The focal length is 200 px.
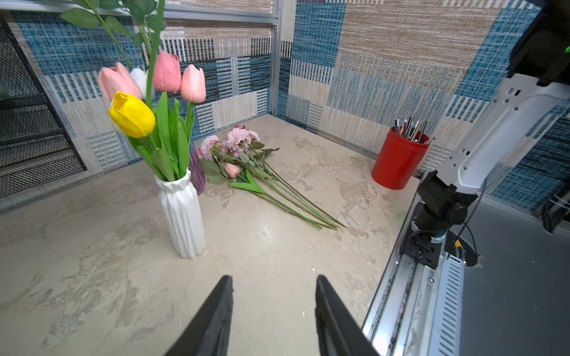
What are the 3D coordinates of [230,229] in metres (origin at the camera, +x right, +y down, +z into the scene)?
(-0.107, 0.125, 0.467)

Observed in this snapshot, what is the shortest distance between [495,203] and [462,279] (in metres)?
0.36

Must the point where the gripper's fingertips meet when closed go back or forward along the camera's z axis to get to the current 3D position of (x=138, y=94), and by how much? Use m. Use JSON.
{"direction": "forward", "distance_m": 0.139}

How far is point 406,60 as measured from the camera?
632 millimetres

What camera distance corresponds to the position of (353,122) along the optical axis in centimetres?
82.9

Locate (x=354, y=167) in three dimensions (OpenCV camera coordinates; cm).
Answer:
(27.9, -1.6, 70.6)

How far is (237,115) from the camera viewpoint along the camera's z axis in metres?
0.94

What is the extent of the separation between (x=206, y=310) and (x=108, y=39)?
2.249 ft

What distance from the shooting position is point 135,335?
11.97 inches

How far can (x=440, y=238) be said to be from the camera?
18.34 inches

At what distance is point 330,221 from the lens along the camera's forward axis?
1.667 ft

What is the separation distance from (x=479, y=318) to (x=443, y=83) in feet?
1.86

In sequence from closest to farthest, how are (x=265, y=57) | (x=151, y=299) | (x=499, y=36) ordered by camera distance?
(x=151, y=299) → (x=499, y=36) → (x=265, y=57)

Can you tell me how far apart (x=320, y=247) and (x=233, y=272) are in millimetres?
192

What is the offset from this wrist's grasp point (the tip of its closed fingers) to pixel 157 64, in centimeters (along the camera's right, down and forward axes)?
(-14.1, -17.1, 14.2)

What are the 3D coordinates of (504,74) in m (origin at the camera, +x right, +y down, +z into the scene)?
(0.592, -0.238, 0.514)

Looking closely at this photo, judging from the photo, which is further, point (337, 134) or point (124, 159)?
point (337, 134)

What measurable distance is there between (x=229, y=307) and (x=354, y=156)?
2.502 ft

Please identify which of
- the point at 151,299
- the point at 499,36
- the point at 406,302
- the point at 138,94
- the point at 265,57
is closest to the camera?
the point at 138,94

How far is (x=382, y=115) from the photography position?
742 mm

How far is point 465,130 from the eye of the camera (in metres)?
0.61

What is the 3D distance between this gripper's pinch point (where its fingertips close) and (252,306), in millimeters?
304

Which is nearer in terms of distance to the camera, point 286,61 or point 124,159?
point 124,159

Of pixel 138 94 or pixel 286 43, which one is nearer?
pixel 138 94

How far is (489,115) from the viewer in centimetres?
34.3

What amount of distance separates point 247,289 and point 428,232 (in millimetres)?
426

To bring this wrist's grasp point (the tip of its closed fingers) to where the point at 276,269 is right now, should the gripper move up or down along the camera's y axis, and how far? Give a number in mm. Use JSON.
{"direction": "down", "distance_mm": 131}
